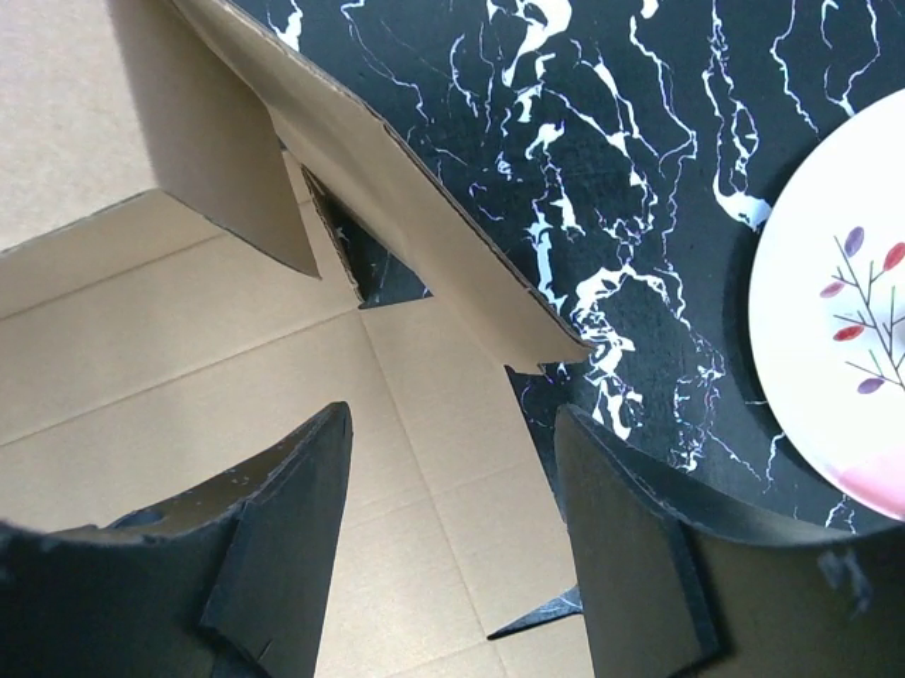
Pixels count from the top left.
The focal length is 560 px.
1. Pulling the box seen at (164, 346) toward the side edge of the photo it's closest to: left or right?
left
2. Cutting the print down the middle and keeping only the left piece, would you still have most of the white plate seen at (827, 353)?
no
